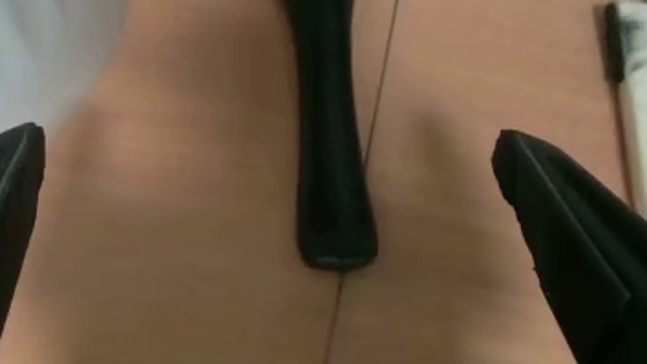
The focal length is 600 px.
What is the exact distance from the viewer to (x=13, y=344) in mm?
169

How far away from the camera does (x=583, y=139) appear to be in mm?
234

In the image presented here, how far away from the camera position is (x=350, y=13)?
21.5 cm

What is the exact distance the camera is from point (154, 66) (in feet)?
0.691

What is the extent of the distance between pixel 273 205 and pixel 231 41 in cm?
6.7

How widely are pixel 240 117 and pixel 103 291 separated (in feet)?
0.250

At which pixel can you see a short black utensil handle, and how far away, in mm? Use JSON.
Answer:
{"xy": [322, 88], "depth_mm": 202}

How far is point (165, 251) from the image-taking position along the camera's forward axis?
0.607 ft

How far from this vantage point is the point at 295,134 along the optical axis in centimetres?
21.2

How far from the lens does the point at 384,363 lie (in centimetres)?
18.5

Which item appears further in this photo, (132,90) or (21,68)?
(132,90)

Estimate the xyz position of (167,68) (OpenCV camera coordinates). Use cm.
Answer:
(-5.7, -4.1, 21.2)

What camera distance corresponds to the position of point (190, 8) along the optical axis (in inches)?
8.77

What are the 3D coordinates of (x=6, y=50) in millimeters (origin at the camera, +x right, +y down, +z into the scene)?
(-80, -33, 140)

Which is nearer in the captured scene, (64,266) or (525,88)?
(64,266)

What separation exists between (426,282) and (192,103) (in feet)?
0.326

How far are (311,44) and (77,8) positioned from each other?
7.9cm
